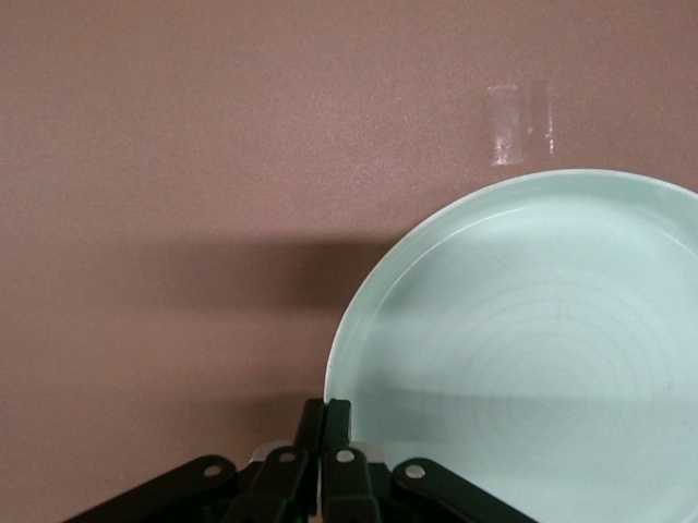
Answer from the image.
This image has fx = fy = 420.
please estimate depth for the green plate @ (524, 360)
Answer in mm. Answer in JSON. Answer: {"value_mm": 161}
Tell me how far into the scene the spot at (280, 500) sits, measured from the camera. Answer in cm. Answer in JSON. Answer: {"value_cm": 9}
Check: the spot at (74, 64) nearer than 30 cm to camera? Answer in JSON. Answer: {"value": true}
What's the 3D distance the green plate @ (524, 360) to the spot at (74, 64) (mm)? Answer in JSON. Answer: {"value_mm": 205}
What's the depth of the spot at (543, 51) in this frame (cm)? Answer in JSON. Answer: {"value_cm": 15}
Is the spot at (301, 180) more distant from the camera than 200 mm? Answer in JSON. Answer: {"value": false}
